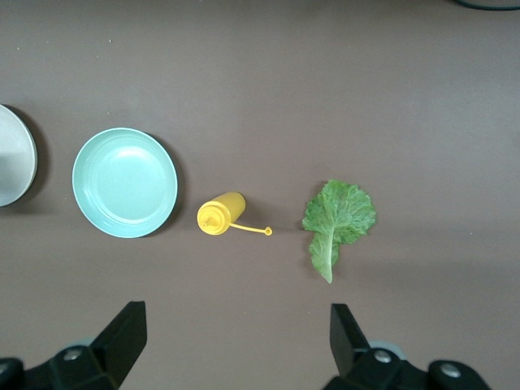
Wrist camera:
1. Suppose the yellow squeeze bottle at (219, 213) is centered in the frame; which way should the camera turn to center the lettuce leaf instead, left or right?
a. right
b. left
a
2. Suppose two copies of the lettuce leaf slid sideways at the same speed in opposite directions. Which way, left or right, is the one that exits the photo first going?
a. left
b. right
b
